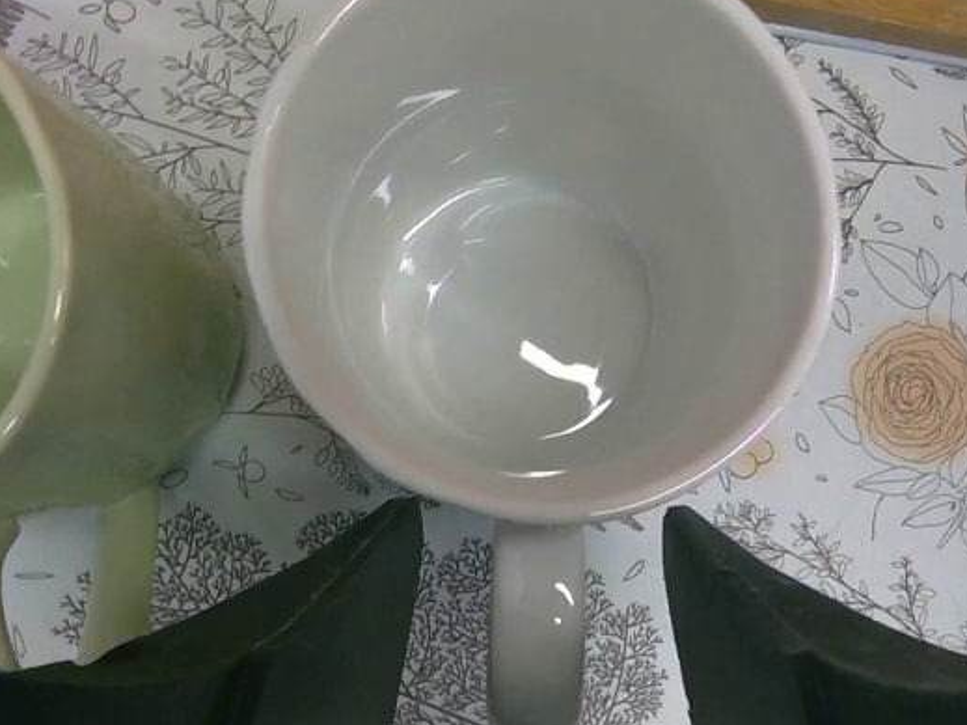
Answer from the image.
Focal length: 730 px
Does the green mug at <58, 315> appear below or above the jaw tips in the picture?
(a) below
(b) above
b
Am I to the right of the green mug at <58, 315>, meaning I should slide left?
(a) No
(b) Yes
b
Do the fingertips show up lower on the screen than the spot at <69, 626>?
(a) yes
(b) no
b
